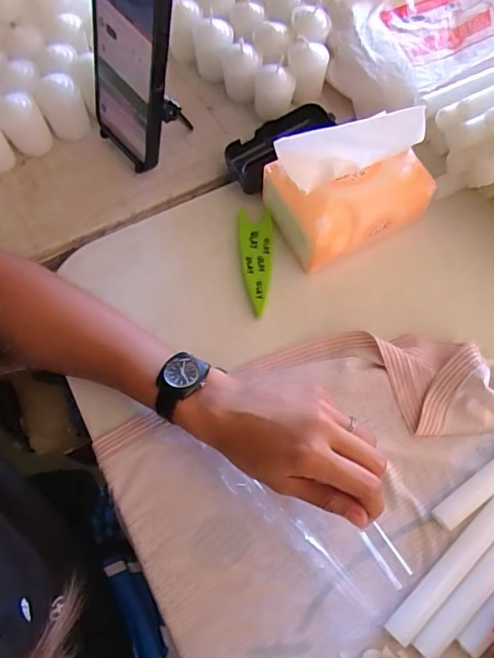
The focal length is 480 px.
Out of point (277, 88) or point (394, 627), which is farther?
point (277, 88)

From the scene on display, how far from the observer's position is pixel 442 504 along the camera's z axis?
1.147 ft

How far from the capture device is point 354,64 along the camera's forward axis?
1.598 ft

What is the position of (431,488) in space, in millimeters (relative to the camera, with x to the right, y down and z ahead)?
(148, 128, 363)

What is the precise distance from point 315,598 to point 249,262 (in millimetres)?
282

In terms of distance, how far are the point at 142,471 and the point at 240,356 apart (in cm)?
12.6

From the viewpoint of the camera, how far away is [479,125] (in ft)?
1.28

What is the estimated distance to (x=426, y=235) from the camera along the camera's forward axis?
456 millimetres

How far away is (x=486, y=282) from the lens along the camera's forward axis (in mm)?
434

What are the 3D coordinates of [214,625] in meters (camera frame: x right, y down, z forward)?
(-0.024, 0.218, 0.329)

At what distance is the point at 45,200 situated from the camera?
0.48 m

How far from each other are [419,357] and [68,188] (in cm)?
36.2

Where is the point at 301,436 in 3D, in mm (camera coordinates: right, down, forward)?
(35, 69, 295)

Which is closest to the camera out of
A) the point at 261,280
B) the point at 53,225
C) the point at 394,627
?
the point at 394,627

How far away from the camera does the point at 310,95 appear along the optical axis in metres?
0.49

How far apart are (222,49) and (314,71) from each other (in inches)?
3.66

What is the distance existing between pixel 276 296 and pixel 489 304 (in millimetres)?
192

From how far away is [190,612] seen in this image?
33.2cm

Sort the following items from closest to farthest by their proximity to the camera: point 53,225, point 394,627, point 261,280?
point 394,627
point 261,280
point 53,225

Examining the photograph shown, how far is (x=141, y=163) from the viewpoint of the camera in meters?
0.47

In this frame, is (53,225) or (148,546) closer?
(148,546)

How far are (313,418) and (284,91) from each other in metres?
0.34

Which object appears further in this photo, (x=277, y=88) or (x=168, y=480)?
(x=277, y=88)
